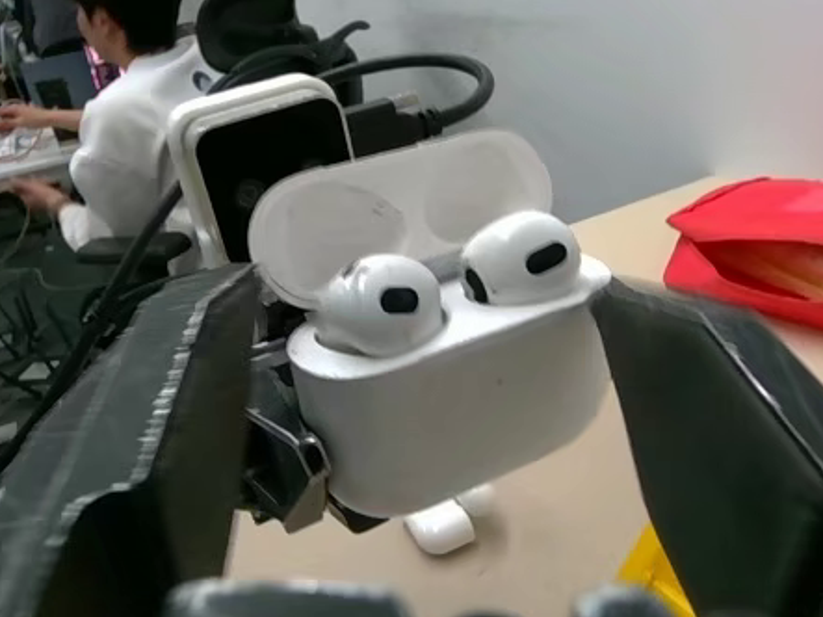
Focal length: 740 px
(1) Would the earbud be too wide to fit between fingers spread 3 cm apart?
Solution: Nope.
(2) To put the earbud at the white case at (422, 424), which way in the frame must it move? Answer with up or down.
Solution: Down.
